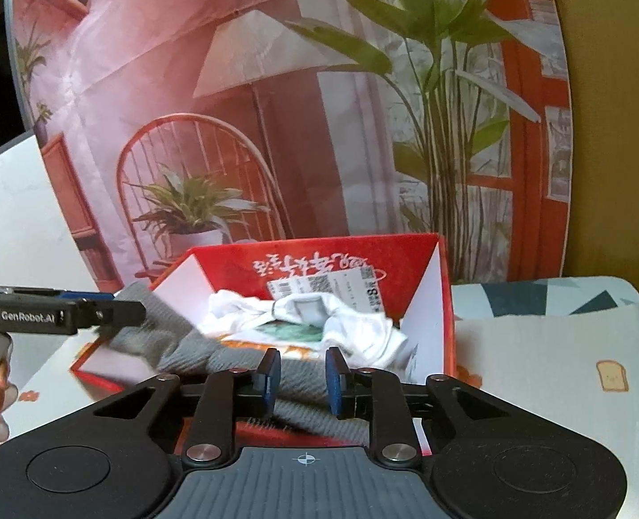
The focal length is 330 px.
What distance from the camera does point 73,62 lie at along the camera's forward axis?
1.652 ft

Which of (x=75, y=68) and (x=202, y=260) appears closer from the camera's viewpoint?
(x=202, y=260)

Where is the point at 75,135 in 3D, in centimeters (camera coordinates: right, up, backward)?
(-58.0, 31.0, -60.3)

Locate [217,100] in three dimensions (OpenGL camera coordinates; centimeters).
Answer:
(-16.8, 26.9, -49.6)

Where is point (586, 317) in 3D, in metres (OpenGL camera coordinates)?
(0.336, -0.067, -0.312)

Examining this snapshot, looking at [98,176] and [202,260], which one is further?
[98,176]

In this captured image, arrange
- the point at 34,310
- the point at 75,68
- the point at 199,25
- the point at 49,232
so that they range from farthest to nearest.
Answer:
1. the point at 49,232
2. the point at 75,68
3. the point at 199,25
4. the point at 34,310

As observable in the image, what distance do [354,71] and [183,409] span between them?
0.475 meters

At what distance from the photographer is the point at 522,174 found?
419 millimetres

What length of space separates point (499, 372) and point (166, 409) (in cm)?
32.2

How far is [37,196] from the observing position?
2.682ft

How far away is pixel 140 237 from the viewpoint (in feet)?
2.319

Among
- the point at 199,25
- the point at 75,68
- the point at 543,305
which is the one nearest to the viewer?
the point at 543,305

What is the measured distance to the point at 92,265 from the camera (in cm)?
82.7

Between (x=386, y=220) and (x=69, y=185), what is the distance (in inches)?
31.47

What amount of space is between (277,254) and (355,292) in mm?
95

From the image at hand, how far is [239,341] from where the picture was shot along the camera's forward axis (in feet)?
1.082

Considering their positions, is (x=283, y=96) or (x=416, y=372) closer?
(x=416, y=372)

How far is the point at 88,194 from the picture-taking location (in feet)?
2.255

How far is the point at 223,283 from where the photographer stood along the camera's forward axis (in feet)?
1.349

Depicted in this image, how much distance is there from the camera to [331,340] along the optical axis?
0.244m

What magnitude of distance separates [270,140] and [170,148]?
0.210m

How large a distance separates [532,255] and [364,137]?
1.077 feet
